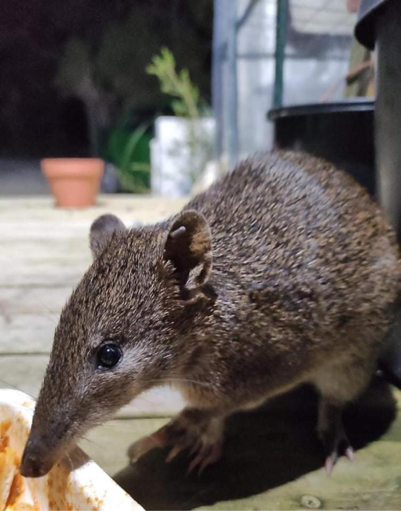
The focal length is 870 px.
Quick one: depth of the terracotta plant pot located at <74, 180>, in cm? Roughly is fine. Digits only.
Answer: 205
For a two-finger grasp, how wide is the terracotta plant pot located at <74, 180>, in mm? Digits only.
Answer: 140
